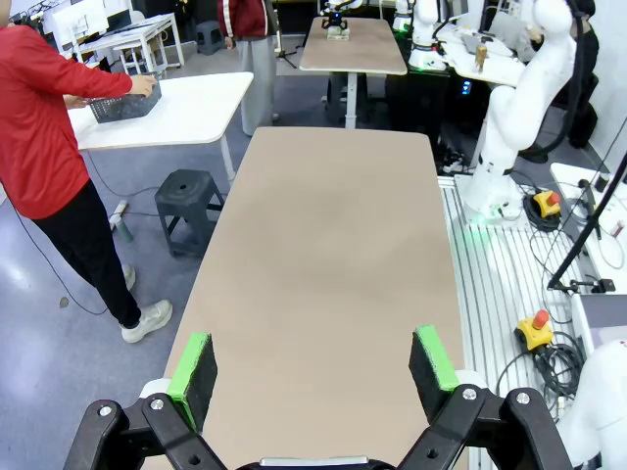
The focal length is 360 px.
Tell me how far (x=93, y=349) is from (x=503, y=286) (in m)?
1.885

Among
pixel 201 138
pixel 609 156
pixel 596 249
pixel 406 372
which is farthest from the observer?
pixel 609 156

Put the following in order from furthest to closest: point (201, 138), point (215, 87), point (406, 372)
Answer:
point (215, 87) > point (201, 138) > point (406, 372)

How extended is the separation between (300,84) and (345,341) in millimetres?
3208

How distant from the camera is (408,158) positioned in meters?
1.060

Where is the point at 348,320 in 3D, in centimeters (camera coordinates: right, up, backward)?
(7.2, -16.2, -71.7)

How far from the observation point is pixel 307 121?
288.7cm

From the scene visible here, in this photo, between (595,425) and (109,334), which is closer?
(595,425)

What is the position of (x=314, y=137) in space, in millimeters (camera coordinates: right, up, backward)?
(5, 344, -1142)

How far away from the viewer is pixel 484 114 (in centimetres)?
276.5

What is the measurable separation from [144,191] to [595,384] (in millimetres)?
2650

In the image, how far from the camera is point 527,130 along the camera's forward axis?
77.3 cm

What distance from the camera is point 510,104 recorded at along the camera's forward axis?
778 mm

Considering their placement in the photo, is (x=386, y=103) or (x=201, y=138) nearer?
(x=201, y=138)

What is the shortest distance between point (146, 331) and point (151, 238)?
684mm

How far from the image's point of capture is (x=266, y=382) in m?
0.636

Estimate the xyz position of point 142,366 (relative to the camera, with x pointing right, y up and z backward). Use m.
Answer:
(-0.841, -0.615, -1.540)

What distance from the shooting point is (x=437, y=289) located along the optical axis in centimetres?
75.8

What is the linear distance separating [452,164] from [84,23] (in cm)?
391.1

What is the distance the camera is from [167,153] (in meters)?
2.655

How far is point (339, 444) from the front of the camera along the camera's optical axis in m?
0.556

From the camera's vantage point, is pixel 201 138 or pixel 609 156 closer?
pixel 201 138

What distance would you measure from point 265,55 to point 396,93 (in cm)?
91.2
